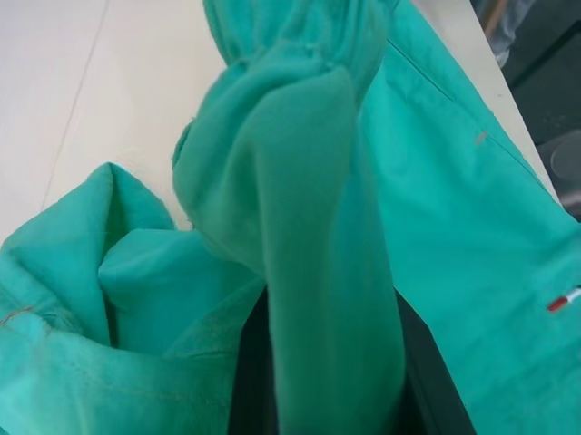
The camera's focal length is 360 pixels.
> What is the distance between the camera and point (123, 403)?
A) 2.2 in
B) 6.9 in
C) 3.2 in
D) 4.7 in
C
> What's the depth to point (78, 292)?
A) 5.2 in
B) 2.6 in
A
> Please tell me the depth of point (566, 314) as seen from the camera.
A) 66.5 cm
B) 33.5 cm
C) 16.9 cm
C
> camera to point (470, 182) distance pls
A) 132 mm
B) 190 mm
B
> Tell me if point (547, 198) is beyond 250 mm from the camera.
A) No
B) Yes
A
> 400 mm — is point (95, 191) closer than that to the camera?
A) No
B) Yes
B
